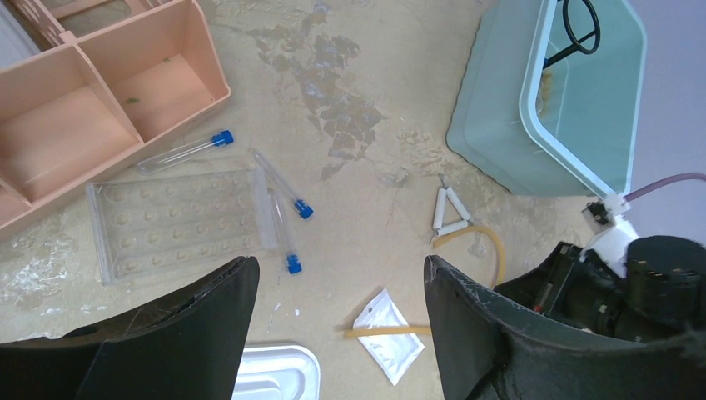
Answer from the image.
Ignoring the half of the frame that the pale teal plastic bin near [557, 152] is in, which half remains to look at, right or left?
Left.

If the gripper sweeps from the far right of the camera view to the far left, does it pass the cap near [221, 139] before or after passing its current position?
After.

